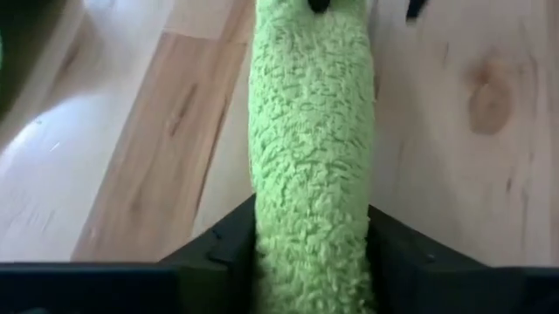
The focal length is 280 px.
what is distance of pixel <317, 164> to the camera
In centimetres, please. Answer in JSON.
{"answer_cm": 7.2}
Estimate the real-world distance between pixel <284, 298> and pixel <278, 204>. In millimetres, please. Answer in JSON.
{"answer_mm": 22}
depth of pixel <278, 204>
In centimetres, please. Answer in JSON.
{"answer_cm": 7.1}
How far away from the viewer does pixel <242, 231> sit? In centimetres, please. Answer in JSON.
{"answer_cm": 7.4}
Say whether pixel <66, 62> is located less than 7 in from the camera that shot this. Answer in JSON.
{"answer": true}
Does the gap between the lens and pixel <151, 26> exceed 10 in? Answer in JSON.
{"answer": false}
